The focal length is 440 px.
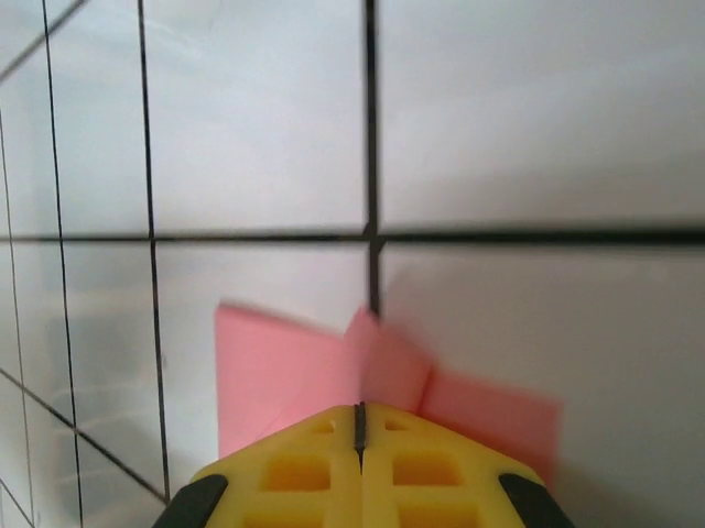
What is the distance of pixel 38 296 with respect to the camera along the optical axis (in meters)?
0.253

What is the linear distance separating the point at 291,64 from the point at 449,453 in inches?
3.59

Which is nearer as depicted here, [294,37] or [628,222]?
[628,222]

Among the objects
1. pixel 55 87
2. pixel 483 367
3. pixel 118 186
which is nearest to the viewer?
pixel 483 367

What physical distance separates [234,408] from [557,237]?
0.338 feet

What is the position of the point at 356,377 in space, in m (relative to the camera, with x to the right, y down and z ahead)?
(0.001, 0.024, 0.097)

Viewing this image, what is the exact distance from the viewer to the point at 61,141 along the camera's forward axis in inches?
8.23

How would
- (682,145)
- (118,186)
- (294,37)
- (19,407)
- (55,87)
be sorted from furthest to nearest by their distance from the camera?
(19,407), (55,87), (118,186), (294,37), (682,145)

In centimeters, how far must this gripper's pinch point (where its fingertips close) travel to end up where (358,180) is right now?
5.3

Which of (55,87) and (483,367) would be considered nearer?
(483,367)

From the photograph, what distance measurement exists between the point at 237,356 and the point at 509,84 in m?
0.099

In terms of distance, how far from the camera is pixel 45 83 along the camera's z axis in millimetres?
217

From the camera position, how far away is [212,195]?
129 millimetres

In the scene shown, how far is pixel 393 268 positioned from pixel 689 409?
52 mm

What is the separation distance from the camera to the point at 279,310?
0.372 feet

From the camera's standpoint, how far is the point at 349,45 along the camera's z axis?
9.2 cm

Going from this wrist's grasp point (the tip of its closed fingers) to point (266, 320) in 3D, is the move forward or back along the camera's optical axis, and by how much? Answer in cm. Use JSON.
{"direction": "forward", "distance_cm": 2.4}

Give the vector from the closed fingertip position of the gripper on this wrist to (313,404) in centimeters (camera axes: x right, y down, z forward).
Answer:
(-1.2, -0.1, 1.4)

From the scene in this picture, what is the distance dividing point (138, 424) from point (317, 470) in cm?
13.5

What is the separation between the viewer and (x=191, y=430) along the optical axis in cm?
14.8

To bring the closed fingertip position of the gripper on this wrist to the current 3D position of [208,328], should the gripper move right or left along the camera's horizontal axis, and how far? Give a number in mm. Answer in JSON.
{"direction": "left", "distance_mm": 47}

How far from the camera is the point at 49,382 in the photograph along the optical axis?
0.825 ft

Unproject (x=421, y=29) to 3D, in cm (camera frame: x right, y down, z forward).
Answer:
(1.3, -4.5, 8.1)

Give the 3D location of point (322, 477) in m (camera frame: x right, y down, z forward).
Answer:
(-0.005, 0.035, 0.072)

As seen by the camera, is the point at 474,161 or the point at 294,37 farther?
the point at 294,37

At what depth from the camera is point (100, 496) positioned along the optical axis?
0.210 metres

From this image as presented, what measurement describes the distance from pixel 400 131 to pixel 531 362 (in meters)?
0.049
